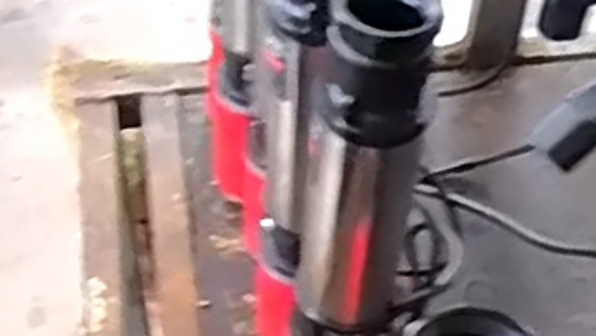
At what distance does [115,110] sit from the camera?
1041 mm

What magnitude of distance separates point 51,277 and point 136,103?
2.613 ft

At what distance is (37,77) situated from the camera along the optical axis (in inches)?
77.72

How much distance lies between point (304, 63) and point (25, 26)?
175.6 centimetres

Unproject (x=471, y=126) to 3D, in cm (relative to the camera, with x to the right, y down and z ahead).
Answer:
(17.8, -4.3, 105.1)

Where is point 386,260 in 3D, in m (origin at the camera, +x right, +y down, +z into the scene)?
(0.054, 0.056, 0.617)

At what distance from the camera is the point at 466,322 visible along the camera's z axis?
0.380 meters

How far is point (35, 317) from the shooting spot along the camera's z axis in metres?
1.722

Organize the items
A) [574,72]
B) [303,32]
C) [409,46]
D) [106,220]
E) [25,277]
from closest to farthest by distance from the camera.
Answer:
[409,46], [303,32], [106,220], [574,72], [25,277]

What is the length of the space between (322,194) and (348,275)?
8.3 cm

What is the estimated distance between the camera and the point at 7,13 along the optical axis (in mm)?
2213

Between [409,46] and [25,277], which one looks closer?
[409,46]

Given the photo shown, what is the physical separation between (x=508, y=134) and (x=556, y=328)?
0.244 meters

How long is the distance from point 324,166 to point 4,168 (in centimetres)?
148.4

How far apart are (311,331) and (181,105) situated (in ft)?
1.354

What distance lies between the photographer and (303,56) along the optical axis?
1.945ft

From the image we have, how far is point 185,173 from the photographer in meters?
0.986

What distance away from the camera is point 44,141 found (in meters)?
1.942

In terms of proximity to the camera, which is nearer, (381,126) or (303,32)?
(381,126)

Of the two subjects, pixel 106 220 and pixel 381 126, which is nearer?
pixel 381 126

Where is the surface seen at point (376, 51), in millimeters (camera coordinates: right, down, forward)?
(37, -56, 488)

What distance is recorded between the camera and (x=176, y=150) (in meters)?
1.001

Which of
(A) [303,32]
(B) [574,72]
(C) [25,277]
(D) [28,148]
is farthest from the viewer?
(D) [28,148]
